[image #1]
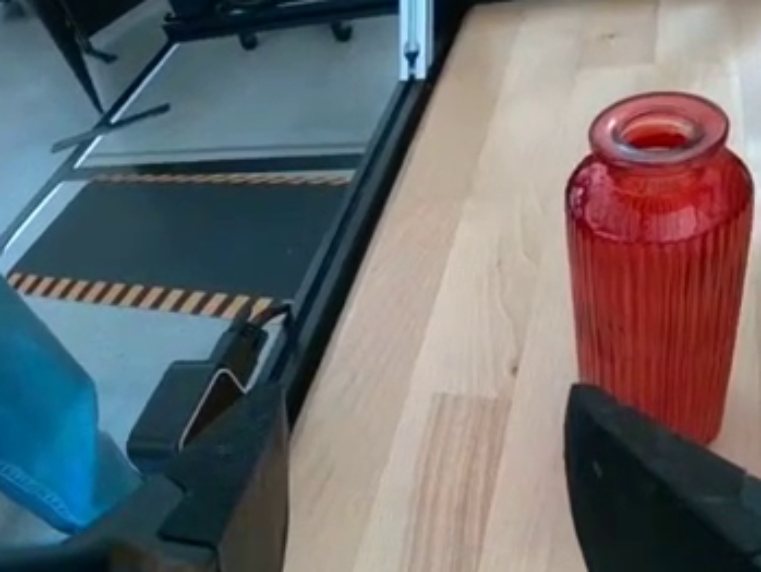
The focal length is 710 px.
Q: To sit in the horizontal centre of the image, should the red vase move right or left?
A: left
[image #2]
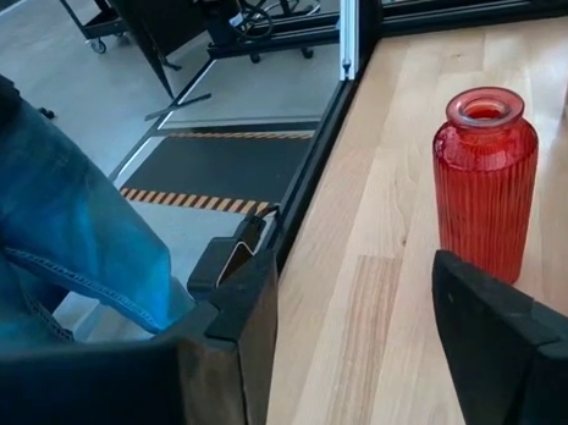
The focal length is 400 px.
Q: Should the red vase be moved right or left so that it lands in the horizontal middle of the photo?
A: left
